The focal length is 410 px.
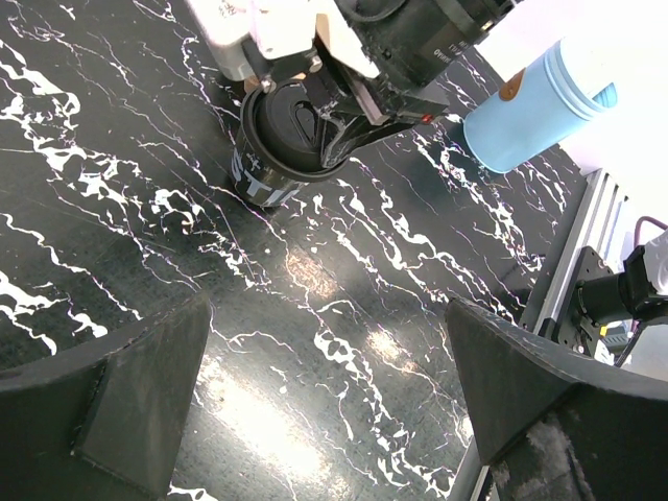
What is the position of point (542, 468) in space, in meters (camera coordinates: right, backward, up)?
(0.043, -0.084, -0.044)

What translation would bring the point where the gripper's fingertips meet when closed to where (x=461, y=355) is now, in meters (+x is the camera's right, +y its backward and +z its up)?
(0.044, 0.015, -0.014)

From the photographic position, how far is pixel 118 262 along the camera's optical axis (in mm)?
321

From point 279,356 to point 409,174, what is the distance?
10.98 inches

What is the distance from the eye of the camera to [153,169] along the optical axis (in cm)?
35.8

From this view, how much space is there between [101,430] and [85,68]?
1.265 ft

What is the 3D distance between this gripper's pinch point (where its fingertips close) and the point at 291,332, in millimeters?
230

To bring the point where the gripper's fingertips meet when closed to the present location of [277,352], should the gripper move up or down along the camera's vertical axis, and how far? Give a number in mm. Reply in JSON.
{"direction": "down", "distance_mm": 67}

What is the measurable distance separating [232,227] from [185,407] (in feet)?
0.869

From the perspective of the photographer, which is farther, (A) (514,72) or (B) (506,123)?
(A) (514,72)

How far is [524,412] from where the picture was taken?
0.091 m

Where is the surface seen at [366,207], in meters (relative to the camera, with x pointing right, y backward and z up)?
(0.035, -0.457, 0.053)

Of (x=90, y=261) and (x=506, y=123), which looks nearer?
(x=90, y=261)

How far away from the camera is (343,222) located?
436 millimetres

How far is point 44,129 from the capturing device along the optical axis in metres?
0.326

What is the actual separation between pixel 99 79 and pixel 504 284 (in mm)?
501

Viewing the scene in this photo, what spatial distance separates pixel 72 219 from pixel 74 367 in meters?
0.288

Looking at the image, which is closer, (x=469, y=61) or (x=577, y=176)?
(x=469, y=61)

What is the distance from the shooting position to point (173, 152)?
0.372 m

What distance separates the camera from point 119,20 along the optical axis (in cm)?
38.8

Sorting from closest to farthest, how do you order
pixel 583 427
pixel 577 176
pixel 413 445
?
pixel 583 427 → pixel 413 445 → pixel 577 176

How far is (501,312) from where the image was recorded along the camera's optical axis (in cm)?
50.5

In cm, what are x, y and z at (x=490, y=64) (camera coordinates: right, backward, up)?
(26.1, -68.2, 32.1)

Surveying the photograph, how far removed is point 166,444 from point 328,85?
0.523ft

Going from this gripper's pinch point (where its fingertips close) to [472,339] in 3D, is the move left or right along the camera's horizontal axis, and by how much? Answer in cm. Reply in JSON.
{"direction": "right", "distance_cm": 4.4}

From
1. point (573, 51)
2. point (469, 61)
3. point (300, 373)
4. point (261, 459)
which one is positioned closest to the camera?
point (261, 459)

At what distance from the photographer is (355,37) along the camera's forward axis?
179mm
